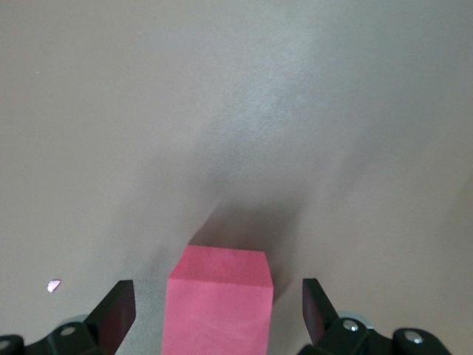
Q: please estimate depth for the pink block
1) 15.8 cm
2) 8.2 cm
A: 1
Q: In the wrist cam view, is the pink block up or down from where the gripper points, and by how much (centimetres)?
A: down 0.2 cm
